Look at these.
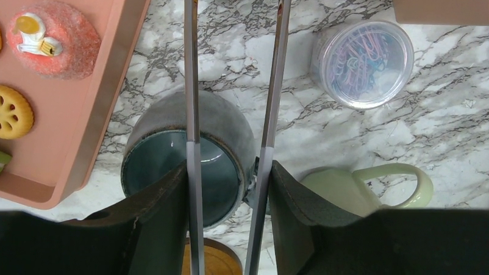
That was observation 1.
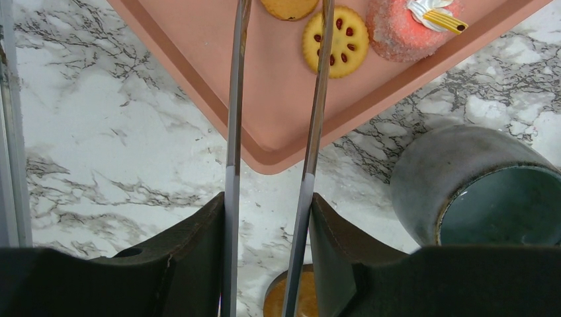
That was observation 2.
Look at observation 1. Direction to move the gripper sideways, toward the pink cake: left.
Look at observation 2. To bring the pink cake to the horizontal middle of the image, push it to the left.
